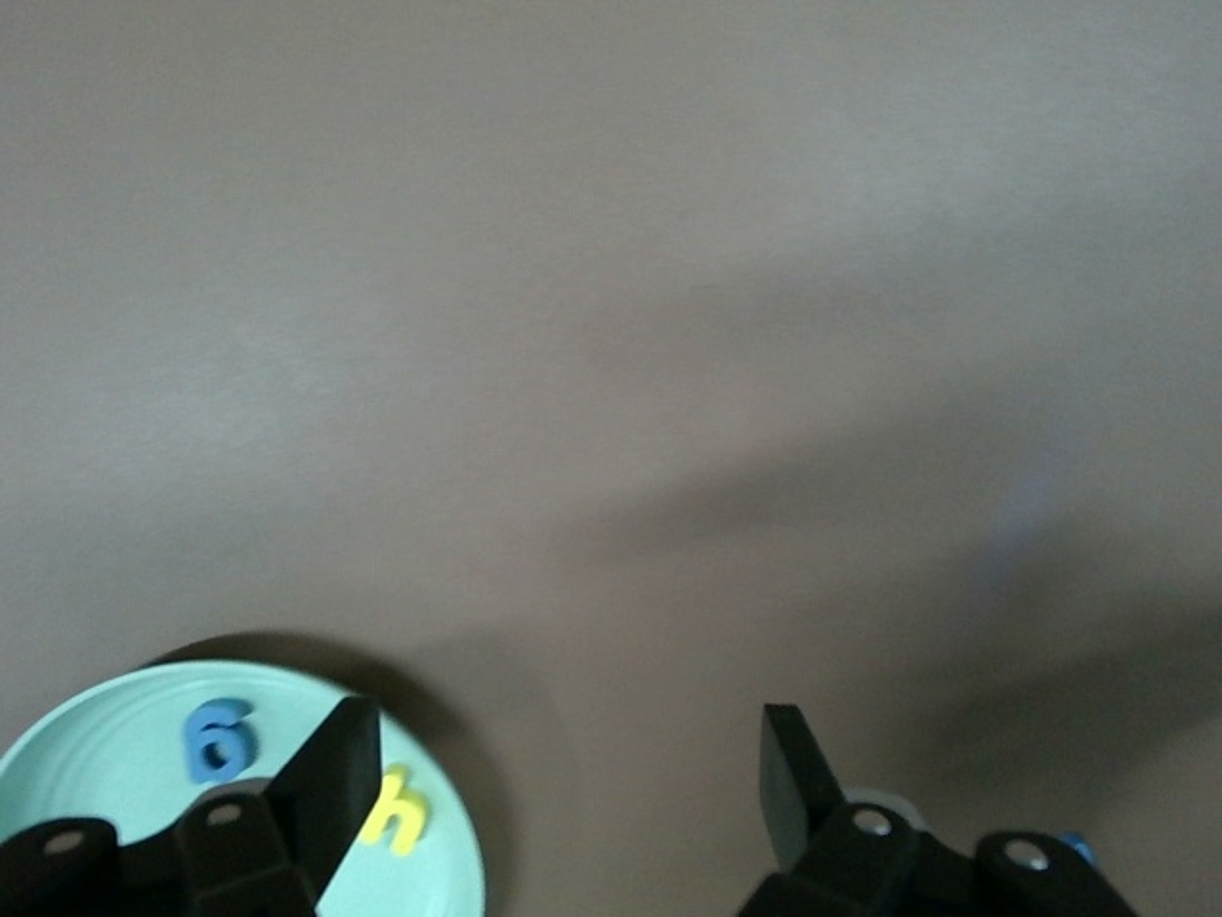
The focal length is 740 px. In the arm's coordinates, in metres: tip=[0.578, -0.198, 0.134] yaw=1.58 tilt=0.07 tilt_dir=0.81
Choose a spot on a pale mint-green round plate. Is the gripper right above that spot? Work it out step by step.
Pale mint-green round plate: pixel (104, 755)
Going straight down, the gripper lands at: (574, 571)
Gap right in the picture ~ -0.195 m
Gap up in the picture ~ -0.071 m
Picture right, in the arm's axes = (cos(yaw), sin(yaw)) = (cos(1.58), sin(1.58)) = (-0.009, 1.000)
Picture up, in the arm's axes = (-sin(yaw), cos(yaw)) = (-1.000, -0.009)
Move = gap right * picture right + gap up * picture up = -0.195 * (-0.009, 1.000) + (-0.071) * (-1.000, -0.009) = (0.073, -0.194) m
Goal = tip + move = (0.578, -0.198) + (0.073, -0.194) = (0.651, -0.392) m
Length of the move = sqrt(0.073**2 + (-0.194)**2) = 0.207 m
Lined up (within 0.02 m)? 0.207 >= 0.02, so no
